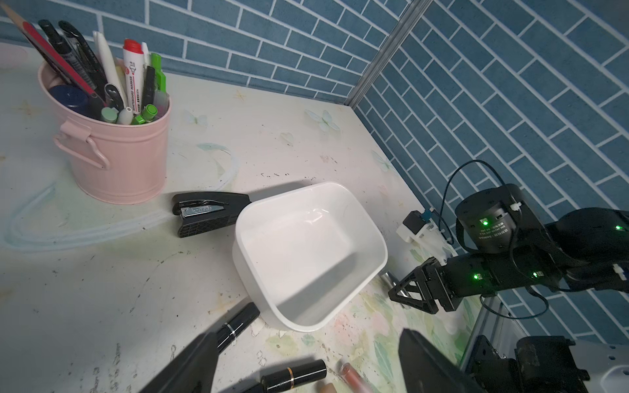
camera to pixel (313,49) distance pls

22.9 in or so.

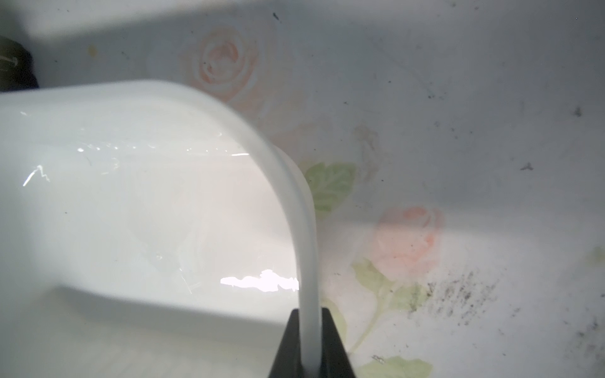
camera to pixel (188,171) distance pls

5.1 in or so.

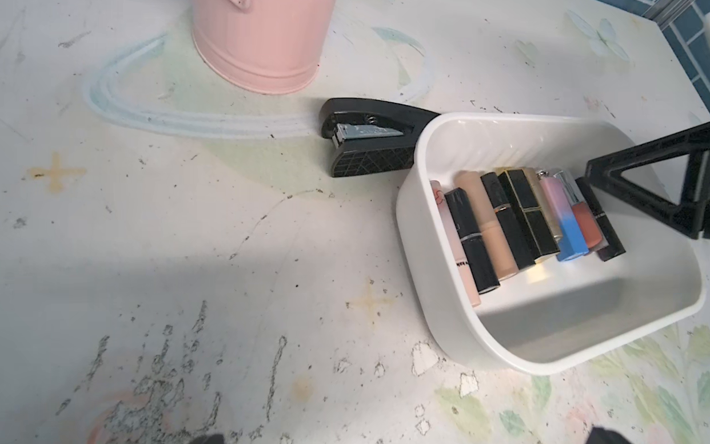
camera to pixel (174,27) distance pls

11.4 in or so.

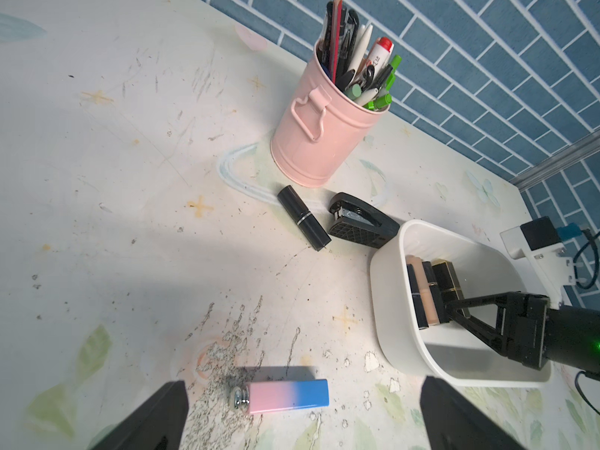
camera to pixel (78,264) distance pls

7.2 in or so.

